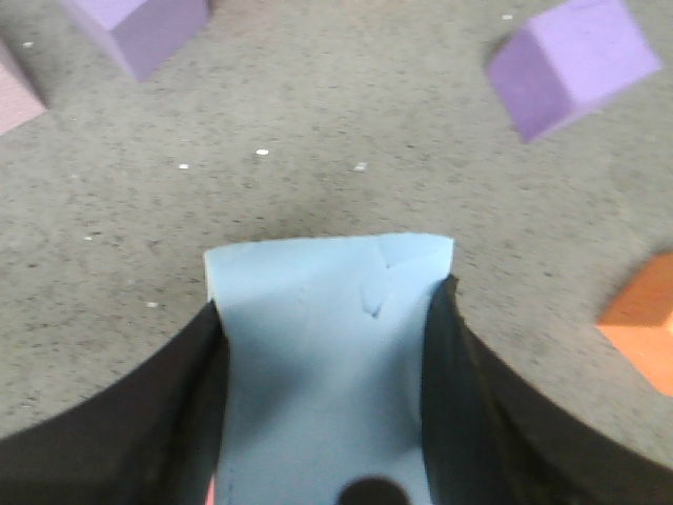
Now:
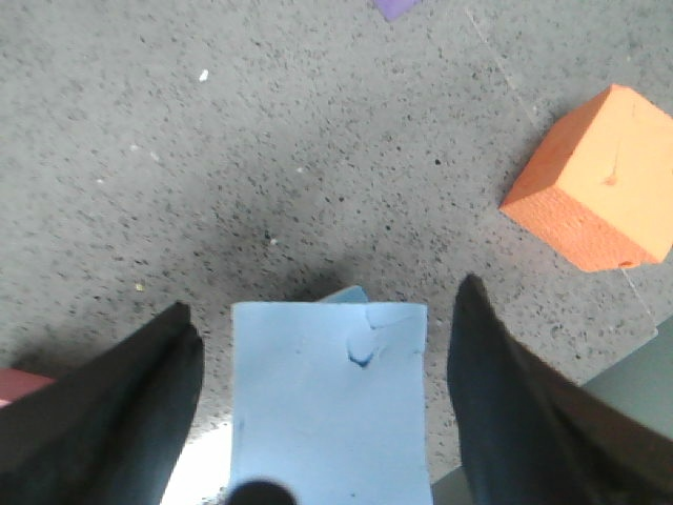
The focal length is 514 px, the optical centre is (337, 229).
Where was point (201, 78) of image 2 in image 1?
[359, 166]
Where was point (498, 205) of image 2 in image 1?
[596, 323]
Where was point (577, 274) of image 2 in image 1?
[654, 396]
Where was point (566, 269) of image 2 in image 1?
[645, 391]
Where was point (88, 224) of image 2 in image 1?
hidden
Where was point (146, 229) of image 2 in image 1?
hidden
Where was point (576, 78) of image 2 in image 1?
out of view
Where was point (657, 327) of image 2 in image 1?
out of view
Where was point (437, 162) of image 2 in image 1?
[548, 274]
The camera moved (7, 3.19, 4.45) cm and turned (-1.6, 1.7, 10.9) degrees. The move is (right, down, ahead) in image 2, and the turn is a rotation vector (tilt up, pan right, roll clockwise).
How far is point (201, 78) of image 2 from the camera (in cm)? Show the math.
Same point in image 1: (359, 166)
Lens distortion: small
With the camera's turn undone = (359, 166) rotated by (1.6, -1.7, -10.9) degrees = (330, 150)
Disparity in x = 330 - 201 = 129 px
Pixels from centre = 330 - 337 = -7 px
Depth = (focal length * move right - pixels from centre * move ahead) / disparity = (514 * 7 - (-7) * 4.45) / 129 = (3598 - (-31.15)) / 129 = 3629.15 / 129 = 28.1 cm
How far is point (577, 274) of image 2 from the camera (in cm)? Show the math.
Same point in image 1: (654, 396)
Lens distortion: small
With the camera's turn undone = (654, 396) rotated by (1.6, -1.7, -10.9) degrees = (655, 318)
Disparity in x = 655 - 577 = 78 px
Pixels from centre = 655 - 337 = 318 px
Depth = (focal length * move right - pixels from centre * move ahead) / disparity = (514 * 7 - 318 * 4.45) / 78 = (3598 - 1415.1) / 78 = 2182.9 / 78 = 28.0 cm
